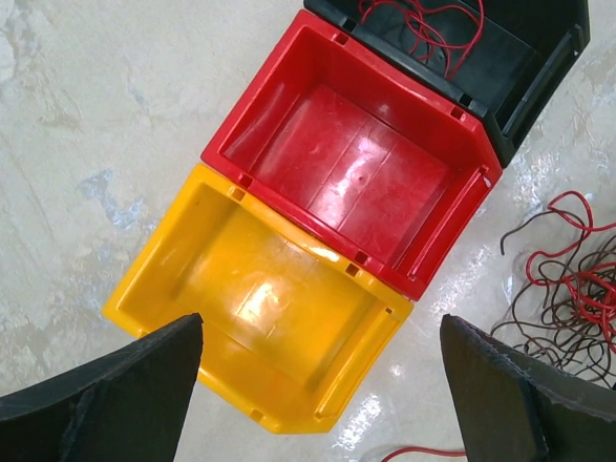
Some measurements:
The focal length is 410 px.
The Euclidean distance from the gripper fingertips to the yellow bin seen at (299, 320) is 19.6 cm.
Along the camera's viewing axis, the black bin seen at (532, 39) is 32.9 cm out.
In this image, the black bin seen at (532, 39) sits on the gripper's right.
